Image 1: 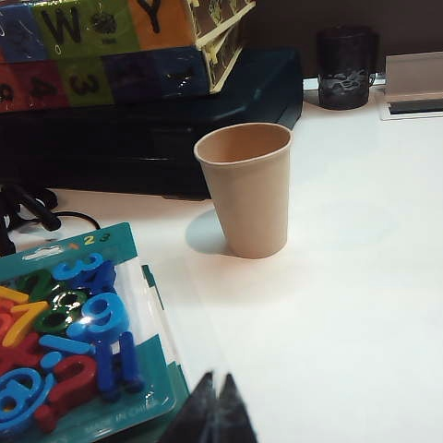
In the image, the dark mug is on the right.
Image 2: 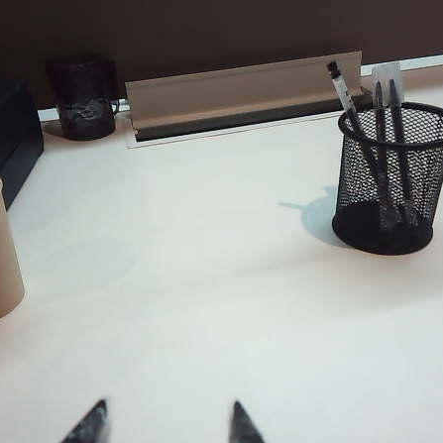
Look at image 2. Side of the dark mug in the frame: left.
